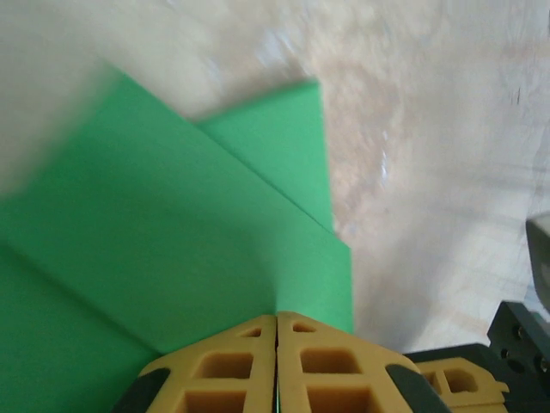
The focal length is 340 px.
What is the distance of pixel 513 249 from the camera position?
1.200ft

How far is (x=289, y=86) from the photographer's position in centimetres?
7.9

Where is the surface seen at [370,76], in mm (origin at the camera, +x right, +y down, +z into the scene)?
(30, -39, 101)

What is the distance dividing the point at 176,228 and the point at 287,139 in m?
0.034

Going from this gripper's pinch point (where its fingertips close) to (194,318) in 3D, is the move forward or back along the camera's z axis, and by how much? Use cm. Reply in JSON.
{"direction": "back", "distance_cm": 1.8}

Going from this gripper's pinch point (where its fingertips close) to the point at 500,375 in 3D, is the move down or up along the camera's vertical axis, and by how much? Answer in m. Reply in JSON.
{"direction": "down", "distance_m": 0.031}

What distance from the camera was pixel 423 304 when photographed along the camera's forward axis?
0.186m

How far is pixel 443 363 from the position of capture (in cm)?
13.6

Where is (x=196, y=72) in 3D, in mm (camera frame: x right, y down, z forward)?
(-14, -24, 62)

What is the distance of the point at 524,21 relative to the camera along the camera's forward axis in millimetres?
201

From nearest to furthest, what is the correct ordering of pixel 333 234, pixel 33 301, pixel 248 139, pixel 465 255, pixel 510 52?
pixel 33 301 < pixel 248 139 < pixel 333 234 < pixel 510 52 < pixel 465 255

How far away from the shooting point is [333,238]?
4.24 inches

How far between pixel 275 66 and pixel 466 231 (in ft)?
0.637

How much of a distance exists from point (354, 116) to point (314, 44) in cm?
2.6

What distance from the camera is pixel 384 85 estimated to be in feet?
0.355

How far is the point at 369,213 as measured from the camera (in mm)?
120

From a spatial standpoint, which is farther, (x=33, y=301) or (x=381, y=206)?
(x=381, y=206)

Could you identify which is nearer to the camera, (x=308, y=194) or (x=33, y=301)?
(x=33, y=301)

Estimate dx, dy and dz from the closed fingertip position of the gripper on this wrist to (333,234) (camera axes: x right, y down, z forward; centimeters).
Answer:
(1.9, -2.5, 1.3)

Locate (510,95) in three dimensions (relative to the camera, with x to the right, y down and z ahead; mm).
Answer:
(157, -72, 218)

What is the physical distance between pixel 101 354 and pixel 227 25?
6.7cm

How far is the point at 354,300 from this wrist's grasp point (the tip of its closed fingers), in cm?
4.5

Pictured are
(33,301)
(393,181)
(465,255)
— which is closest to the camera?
(33,301)

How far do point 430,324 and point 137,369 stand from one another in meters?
0.190

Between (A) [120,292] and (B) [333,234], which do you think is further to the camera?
(B) [333,234]

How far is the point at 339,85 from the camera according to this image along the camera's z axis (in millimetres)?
92

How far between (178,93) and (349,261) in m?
0.083
